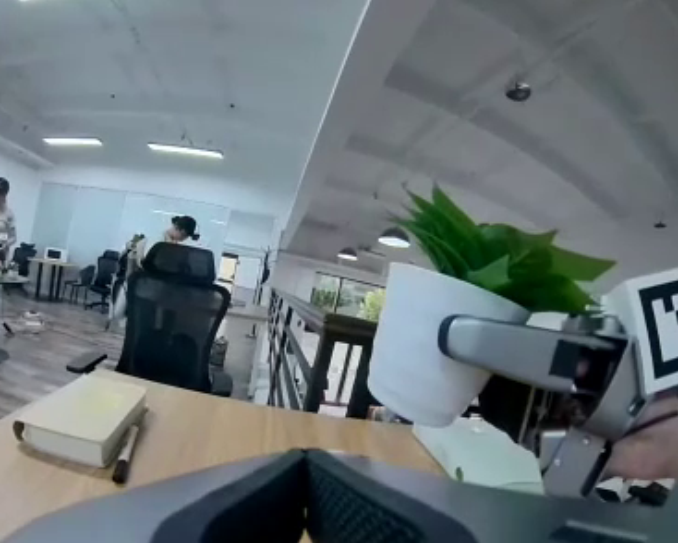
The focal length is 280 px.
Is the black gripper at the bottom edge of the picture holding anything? Nothing that can be seen
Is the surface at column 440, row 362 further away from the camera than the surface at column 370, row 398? No.
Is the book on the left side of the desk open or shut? The book is shut.
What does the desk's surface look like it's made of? Light-coloured wood
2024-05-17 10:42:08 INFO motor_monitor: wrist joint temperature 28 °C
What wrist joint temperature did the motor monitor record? 28 °C
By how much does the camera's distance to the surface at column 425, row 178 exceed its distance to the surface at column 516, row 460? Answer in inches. 170.3 inches.
